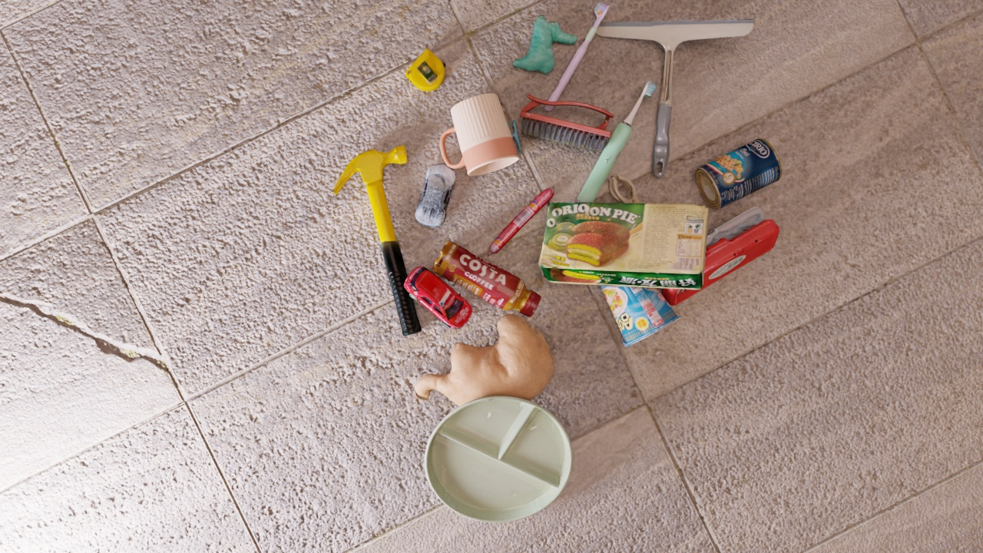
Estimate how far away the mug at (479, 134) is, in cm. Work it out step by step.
Opposite edges: (462, 100), (488, 172)
Real span parallel to the image plane ≈ 12.1 cm
Span in pixels = √((488 - 462)² + (172 - 100)²) = 77 px
Focal length ≈ 700 px
Distance = focal length × real span / span in pixels = 700 × 12.1 / 77 = 110.0 cm
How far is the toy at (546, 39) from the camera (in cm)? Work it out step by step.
Opposite edges: (555, 22), (529, 71)
Real span parallel to the image plane ≈ 8.9 cm
Span in pixels = √((555 - 529)² + (71 - 22)²) = 55 px
Distance = focal length × real span / span in pixels = 700 × 8.9 / 55 = 113.3 cm
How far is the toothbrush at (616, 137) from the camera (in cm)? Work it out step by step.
Opposite edges: (649, 82), (583, 202)
Real span parallel to the image plane ≈ 21.9 cm
Span in pixels = √((649 - 583)² + (202 - 82)²) = 137 px
Distance = focal length × real span / span in pixels = 700 × 21.9 / 137 = 111.9 cm
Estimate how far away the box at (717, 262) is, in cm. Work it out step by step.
Opposite edges: (661, 291), (776, 223)
Real span parallel to the image plane ≈ 21.2 cm
Span in pixels = √((776 - 661)² + (291 - 223)²) = 134 px
Distance = focal length × real span / span in pixels = 700 × 21.2 / 134 = 110.7 cm
